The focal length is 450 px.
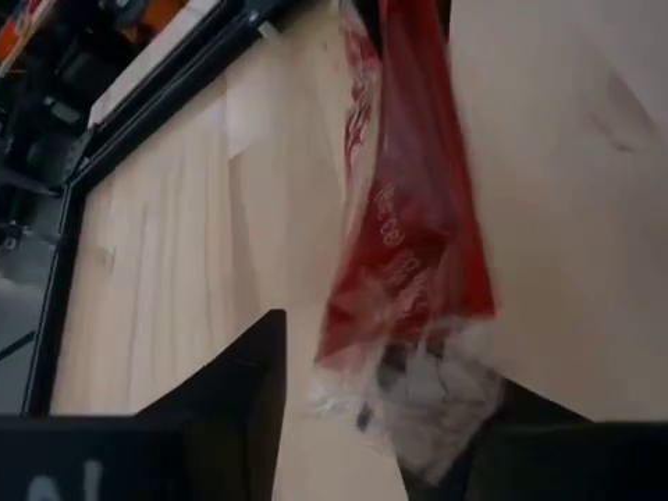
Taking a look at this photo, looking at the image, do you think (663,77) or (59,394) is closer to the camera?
(663,77)

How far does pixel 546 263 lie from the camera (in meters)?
0.192

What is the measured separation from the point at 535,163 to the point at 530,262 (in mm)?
48

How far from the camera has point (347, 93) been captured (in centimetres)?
30.5

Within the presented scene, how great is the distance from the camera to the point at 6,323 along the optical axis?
278.9 centimetres

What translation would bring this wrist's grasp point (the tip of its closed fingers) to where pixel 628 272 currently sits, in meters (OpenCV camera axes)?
(0.107, -0.012, 0.064)

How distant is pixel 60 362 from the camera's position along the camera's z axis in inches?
16.37

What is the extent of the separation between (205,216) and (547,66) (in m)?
0.250

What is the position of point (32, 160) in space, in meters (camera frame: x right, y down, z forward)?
(-2.377, -0.710, 3.354)

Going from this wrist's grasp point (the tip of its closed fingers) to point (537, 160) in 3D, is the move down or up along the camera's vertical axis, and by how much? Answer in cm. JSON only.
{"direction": "up", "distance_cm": 6.1}

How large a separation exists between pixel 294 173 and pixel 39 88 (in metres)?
2.942

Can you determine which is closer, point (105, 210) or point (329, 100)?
point (329, 100)

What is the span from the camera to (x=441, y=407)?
7.1cm

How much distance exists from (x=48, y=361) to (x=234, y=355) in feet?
1.455

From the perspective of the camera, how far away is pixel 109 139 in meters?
0.506

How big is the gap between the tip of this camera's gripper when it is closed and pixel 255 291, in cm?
18.5

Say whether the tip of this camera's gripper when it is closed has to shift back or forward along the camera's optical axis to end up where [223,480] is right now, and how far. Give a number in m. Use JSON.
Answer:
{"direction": "back", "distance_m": 0.065}

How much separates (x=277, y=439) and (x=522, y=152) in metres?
0.182

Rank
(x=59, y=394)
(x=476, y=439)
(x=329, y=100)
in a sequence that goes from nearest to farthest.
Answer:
1. (x=476, y=439)
2. (x=329, y=100)
3. (x=59, y=394)

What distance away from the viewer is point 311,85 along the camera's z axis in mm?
334

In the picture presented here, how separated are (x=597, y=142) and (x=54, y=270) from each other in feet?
1.658

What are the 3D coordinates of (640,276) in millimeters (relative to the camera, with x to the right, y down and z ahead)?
(111, 9, 171)

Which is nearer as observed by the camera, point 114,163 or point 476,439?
point 476,439

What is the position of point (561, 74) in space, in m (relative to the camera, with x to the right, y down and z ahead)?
(0.106, -0.083, 0.220)

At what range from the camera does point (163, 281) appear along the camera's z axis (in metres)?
0.356

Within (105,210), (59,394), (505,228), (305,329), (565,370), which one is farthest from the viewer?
(105,210)

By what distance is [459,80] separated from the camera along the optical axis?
0.254m
